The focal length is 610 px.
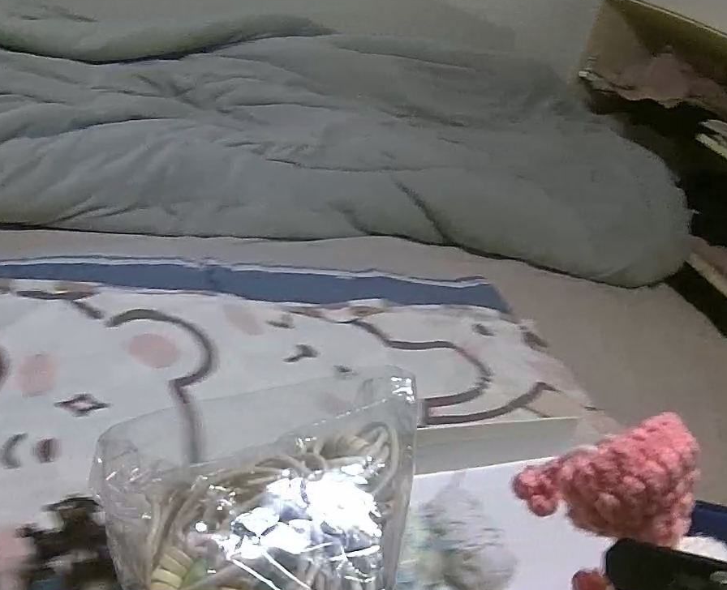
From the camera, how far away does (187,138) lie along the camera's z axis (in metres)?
0.769

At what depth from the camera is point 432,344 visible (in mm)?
670

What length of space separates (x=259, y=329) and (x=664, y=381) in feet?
2.146

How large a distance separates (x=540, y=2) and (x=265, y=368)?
135.7 centimetres

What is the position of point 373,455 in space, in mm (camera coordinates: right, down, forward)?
(3, 37, 137)

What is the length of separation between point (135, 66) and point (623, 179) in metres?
0.961

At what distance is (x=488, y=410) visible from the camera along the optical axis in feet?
1.983

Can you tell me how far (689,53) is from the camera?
4.577 ft

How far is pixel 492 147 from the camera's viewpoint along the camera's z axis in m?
1.142

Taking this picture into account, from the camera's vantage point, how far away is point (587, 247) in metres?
1.101

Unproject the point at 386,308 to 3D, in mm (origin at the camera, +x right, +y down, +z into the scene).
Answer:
(26, 15, 694)

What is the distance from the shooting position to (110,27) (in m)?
0.918

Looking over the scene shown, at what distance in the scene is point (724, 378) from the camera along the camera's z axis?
978 millimetres

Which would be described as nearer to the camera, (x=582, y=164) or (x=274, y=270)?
(x=274, y=270)

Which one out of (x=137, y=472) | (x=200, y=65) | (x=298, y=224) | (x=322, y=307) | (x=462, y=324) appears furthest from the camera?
(x=200, y=65)

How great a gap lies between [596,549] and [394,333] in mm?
307

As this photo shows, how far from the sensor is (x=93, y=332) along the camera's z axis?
1.608 ft

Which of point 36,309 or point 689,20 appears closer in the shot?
point 36,309

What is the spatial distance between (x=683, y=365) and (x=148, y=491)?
102.9 centimetres

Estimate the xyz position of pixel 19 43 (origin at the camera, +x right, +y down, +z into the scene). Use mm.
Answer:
(-501, -434, 787)

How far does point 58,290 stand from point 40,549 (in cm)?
30.5

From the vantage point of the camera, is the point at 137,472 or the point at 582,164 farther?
the point at 582,164

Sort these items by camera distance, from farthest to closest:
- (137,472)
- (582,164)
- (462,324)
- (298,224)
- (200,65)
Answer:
(582,164) → (200,65) → (298,224) → (462,324) → (137,472)
